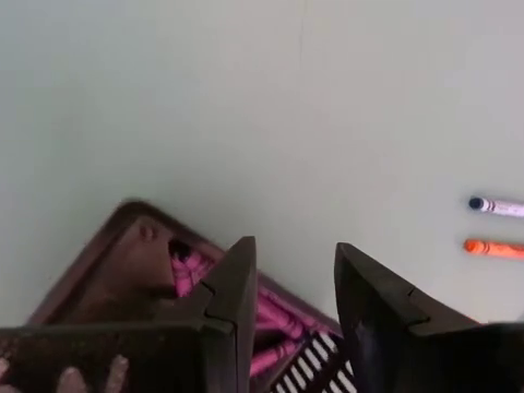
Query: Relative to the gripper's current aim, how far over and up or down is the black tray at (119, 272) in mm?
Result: 79 mm to the left, then 36 mm down
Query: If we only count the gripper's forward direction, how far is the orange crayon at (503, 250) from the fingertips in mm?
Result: 125 mm
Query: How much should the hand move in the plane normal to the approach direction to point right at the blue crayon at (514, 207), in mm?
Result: 160 mm to the right, then 34 mm down
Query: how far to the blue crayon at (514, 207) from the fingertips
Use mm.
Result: 207 mm
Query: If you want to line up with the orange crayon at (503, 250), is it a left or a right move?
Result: Right
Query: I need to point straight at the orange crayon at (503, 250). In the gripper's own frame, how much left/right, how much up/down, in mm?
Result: 159 mm to the right, then 66 mm down
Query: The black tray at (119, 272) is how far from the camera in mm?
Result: 168 mm
